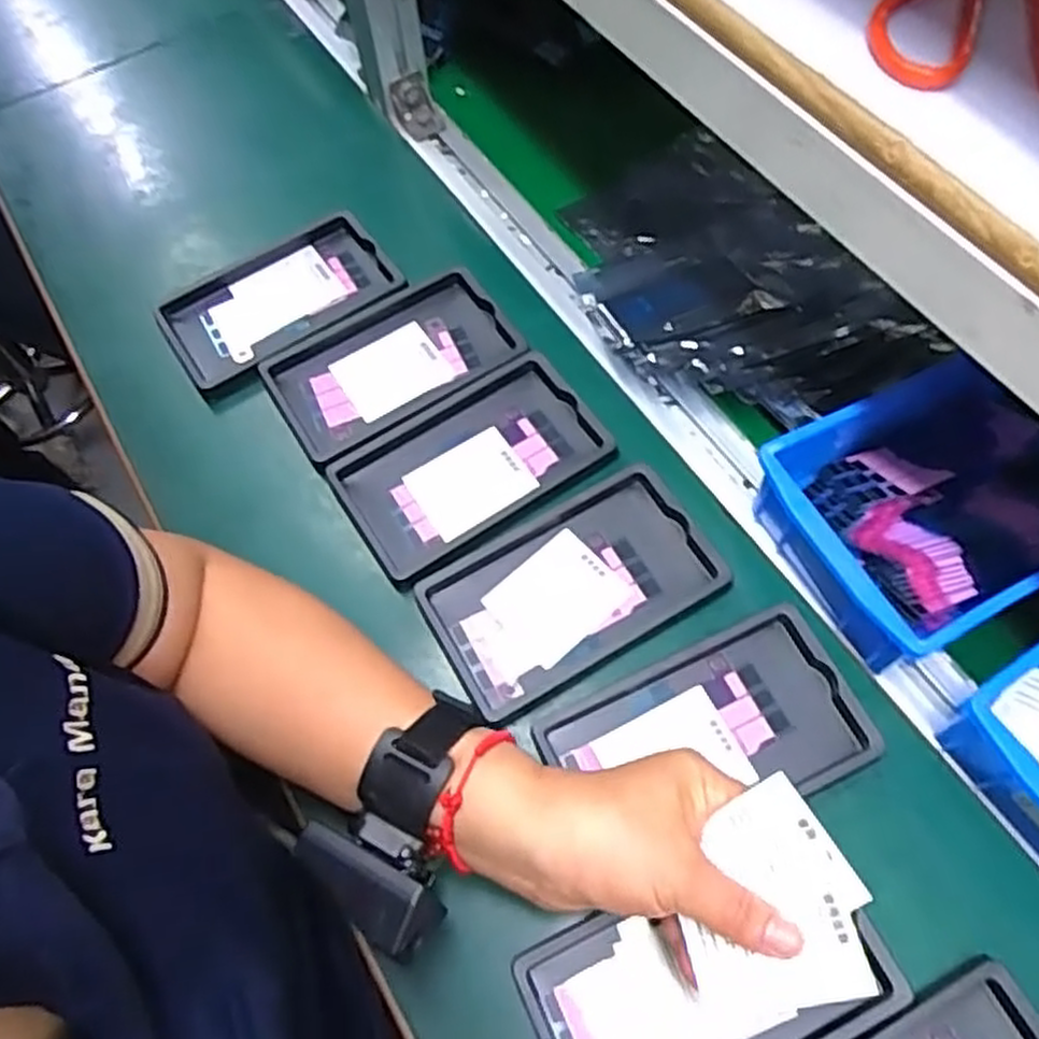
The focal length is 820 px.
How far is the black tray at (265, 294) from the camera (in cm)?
58.2
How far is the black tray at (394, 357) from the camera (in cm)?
55.1
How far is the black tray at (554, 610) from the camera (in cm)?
47.4
